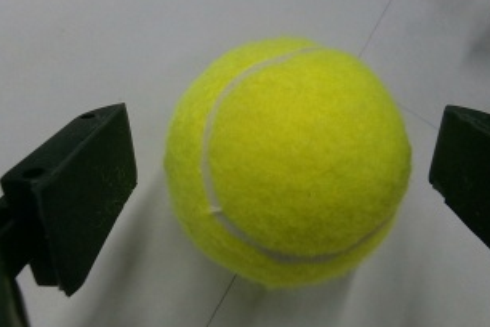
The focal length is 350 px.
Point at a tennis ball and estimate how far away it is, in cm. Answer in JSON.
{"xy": [287, 154], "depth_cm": 6.8}
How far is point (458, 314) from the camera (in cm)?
12.6
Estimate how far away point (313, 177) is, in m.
0.068
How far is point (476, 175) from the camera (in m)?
0.082
